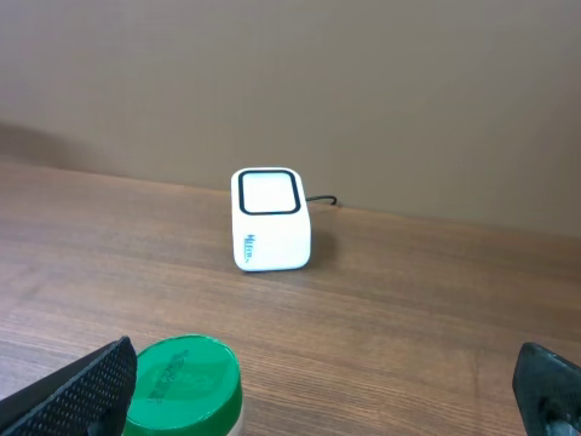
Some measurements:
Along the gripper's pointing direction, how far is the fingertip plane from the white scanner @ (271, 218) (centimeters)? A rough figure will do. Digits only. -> 33
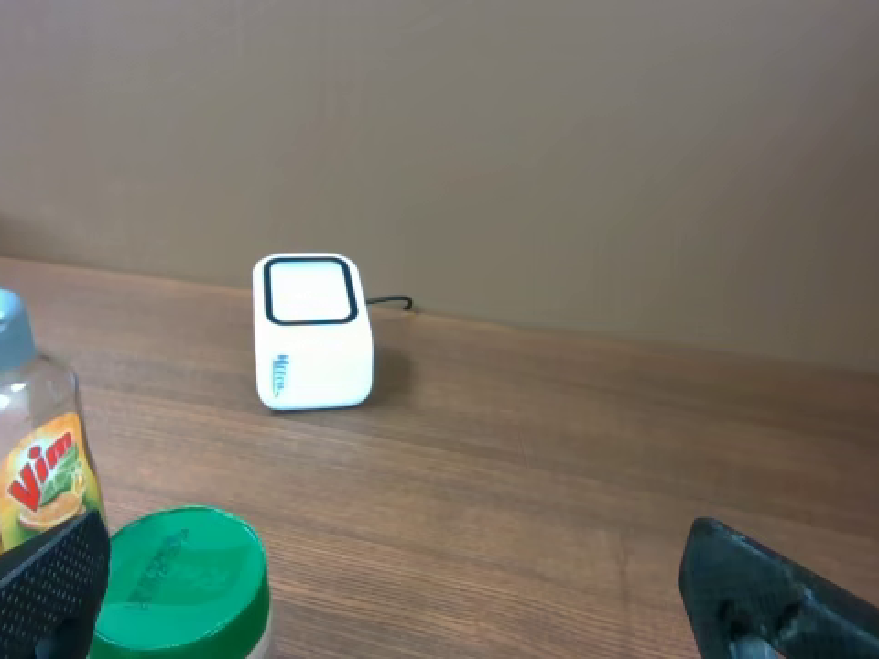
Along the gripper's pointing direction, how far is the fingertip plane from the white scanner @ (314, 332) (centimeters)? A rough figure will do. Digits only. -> 33
